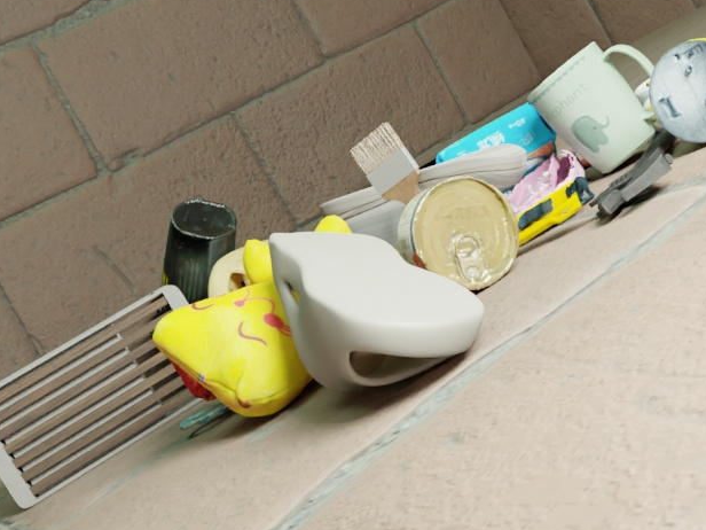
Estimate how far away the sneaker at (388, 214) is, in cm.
95.7
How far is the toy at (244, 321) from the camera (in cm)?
83.5
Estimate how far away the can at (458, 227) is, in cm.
80.1
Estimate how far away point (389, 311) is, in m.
0.663
